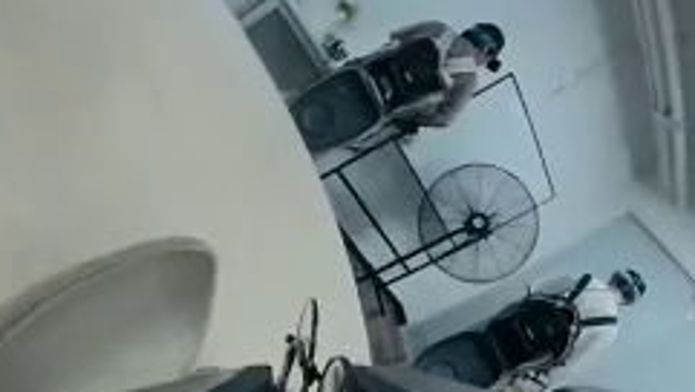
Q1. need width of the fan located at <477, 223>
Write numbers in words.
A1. seventy-nine centimetres

